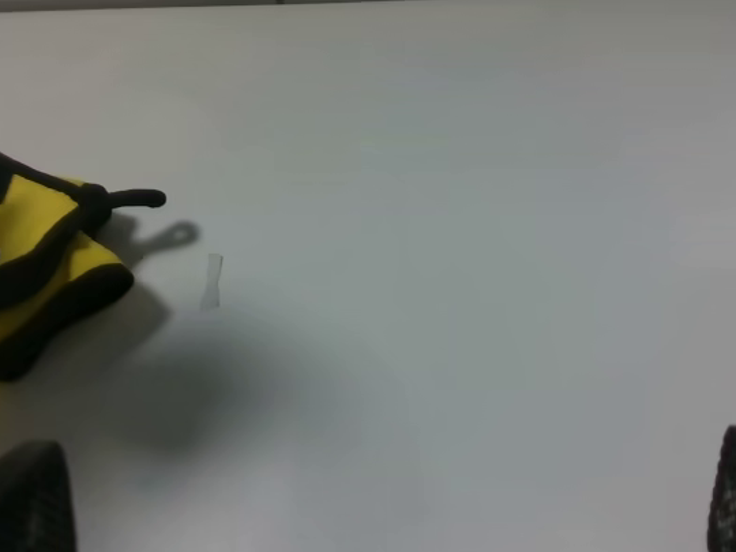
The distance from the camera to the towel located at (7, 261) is 0.369 m.
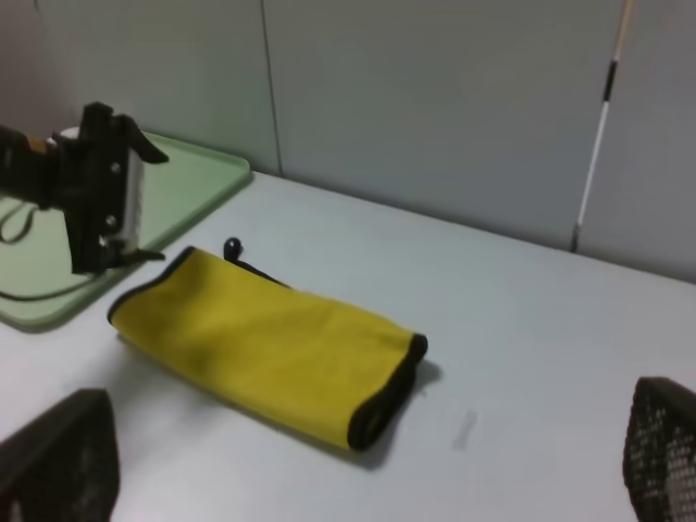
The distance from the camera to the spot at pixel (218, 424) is 0.544 m.
